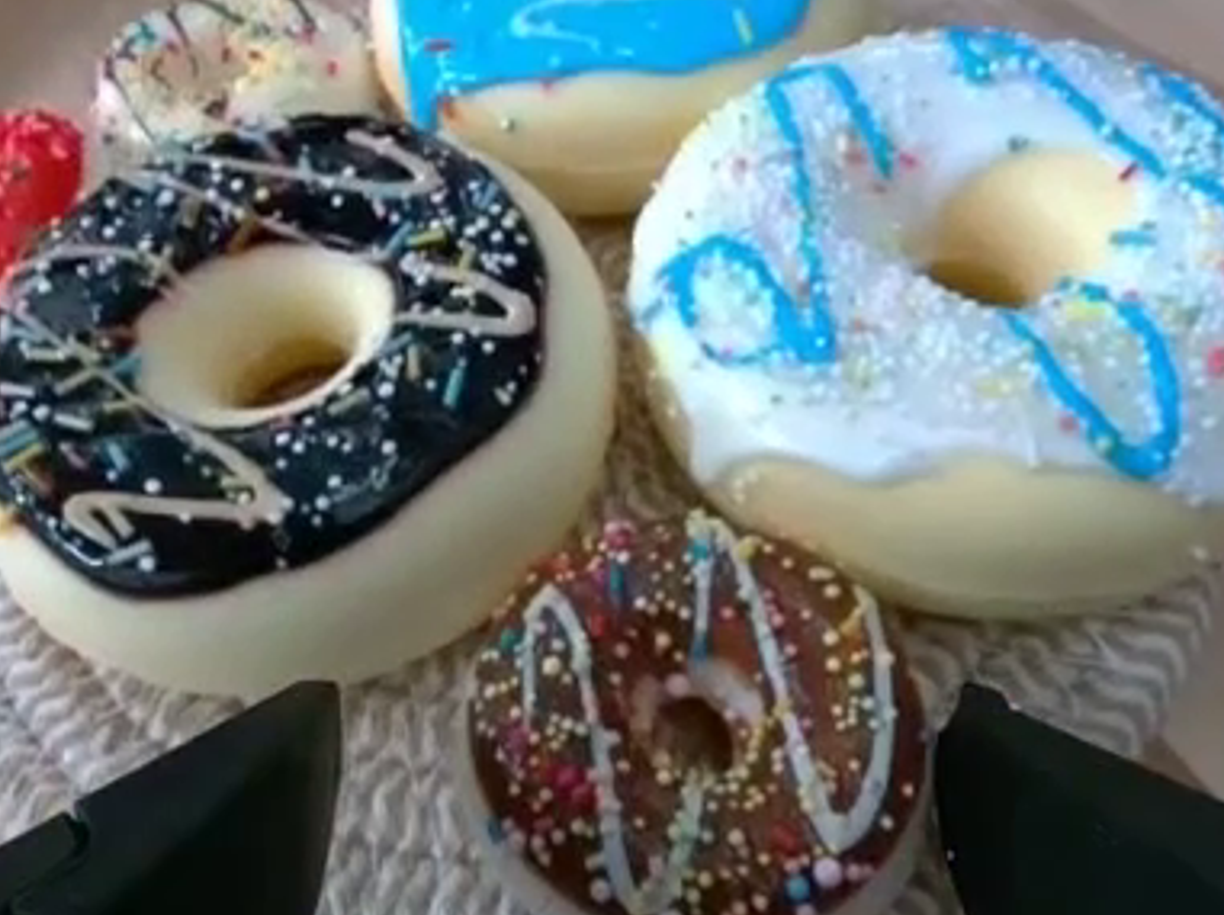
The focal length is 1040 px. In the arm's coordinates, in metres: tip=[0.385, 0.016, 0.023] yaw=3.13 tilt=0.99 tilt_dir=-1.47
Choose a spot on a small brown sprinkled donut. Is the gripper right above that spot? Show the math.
Small brown sprinkled donut: at (695, 736)
Where the gripper would land: (657, 744)
Error right in the image ≈ 0.004 m
Error up in the image ≈ -0.003 m
Image right, in the arm's axes = (cos(yaw), sin(yaw)) = (cos(3.13), sin(3.13)) = (-1.000, 0.012)
Image up, in the arm's axes = (-sin(yaw), cos(yaw)) = (-0.012, -1.000)
Move = error right * image right + error up * image up = 0.004 * (-1.000, 0.012) + (-0.003) * (-0.012, -1.000) = (-0.004, 0.003) m
New position = tip + move = (0.385, 0.016) + (-0.004, 0.003) = (0.381, 0.019) m
Length of the move = sqrt((-0.004)^2 + 0.003^2) = 0.005 m
Lined up (within 0.02 m)? 0.005 < 0.02, so yes
